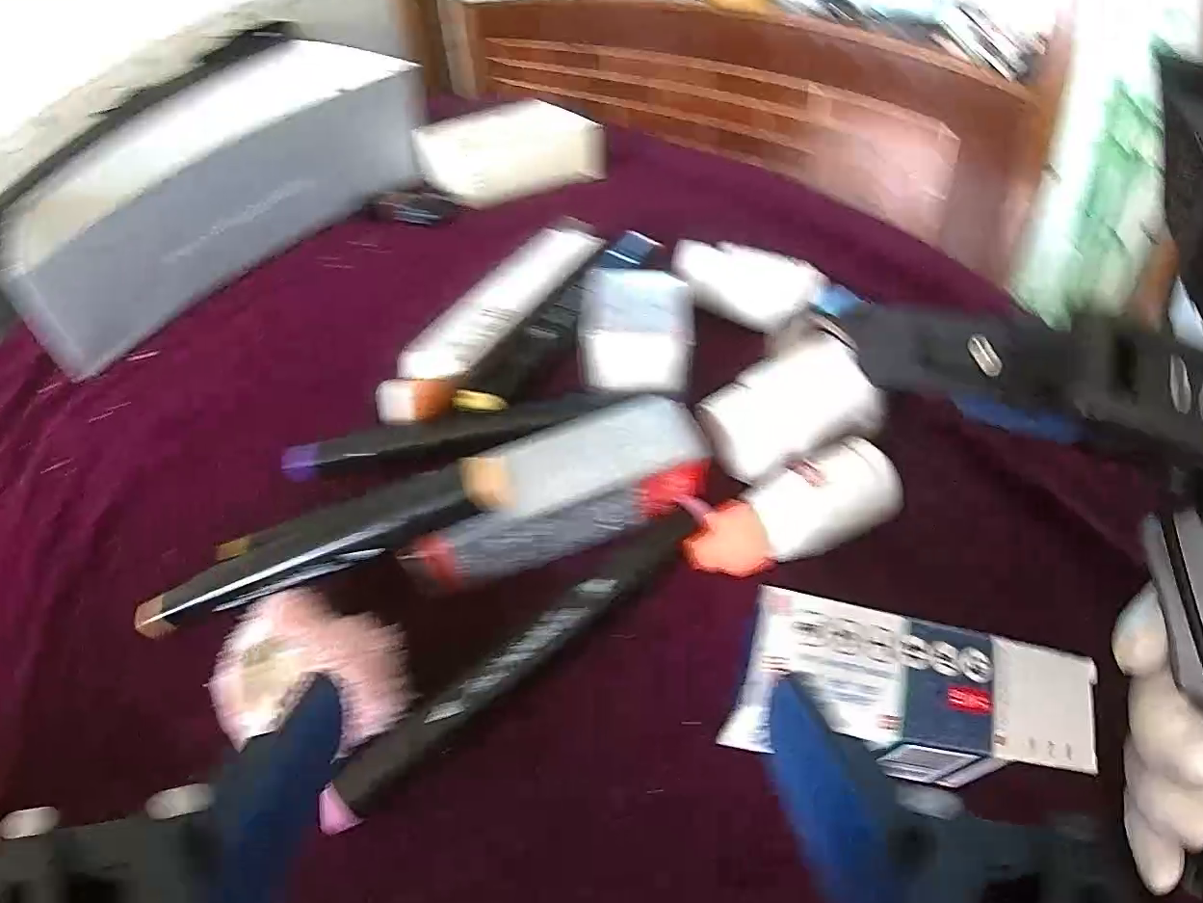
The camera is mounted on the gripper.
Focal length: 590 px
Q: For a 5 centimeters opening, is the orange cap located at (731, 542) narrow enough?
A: Yes.
